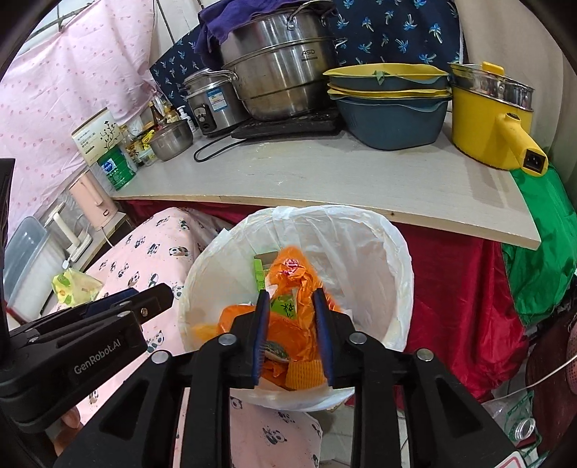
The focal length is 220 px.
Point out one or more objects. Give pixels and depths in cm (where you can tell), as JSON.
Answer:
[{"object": "grey counter", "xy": [325, 180], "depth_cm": 31.6}, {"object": "yellow electric pot", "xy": [487, 119]}, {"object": "white bag", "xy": [364, 248], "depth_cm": 27.2}, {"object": "crumpled green-yellow wrapper", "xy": [73, 288]}, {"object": "green bag", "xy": [541, 263]}]

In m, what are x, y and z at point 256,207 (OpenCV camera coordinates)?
(-0.057, -0.058, 0.372)

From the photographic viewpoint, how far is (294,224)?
0.307 m

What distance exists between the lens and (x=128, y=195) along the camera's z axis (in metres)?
0.626

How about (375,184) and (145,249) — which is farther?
(145,249)

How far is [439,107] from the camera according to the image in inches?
9.89

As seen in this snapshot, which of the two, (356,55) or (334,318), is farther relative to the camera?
(356,55)

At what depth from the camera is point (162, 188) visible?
0.521 metres

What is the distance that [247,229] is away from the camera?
315 mm

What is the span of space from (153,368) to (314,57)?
54.0 centimetres

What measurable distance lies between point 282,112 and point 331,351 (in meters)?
0.509

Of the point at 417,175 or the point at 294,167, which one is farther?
the point at 294,167

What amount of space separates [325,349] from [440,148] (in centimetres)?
40.9

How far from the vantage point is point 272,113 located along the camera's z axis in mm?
461

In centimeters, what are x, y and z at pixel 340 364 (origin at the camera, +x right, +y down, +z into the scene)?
(1.8, 4.3, 6.9)

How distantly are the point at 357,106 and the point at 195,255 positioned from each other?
0.367 metres

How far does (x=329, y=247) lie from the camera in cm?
31.4

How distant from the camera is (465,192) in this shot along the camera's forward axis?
8.89 inches
